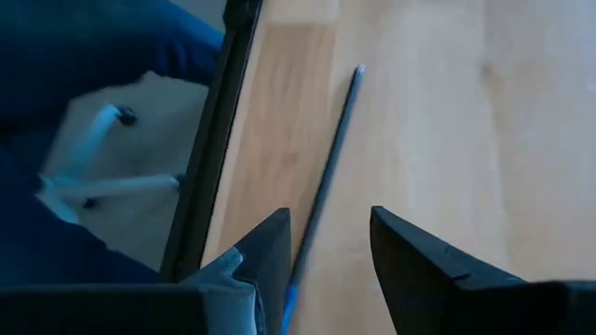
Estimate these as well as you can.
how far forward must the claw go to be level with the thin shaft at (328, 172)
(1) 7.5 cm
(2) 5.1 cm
2
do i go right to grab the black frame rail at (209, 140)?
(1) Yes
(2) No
2
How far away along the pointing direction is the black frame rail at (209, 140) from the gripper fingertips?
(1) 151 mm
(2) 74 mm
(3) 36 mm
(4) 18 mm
2
